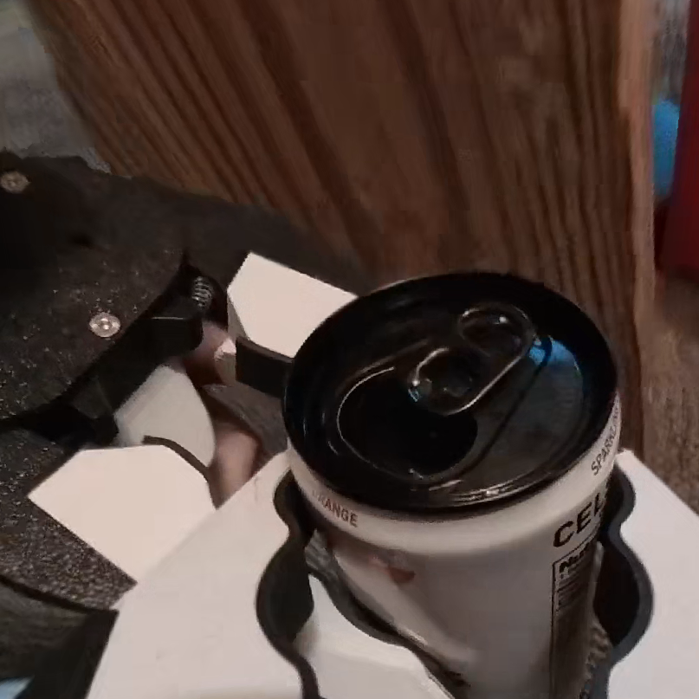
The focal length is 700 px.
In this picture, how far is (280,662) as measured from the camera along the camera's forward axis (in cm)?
7.8

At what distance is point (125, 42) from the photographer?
249mm

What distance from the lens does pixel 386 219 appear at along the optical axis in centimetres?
27.0

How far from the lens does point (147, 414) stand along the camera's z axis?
0.173 metres

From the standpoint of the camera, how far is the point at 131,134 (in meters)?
0.274

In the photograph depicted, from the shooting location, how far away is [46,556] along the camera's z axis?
5.29 inches

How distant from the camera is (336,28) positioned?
226mm
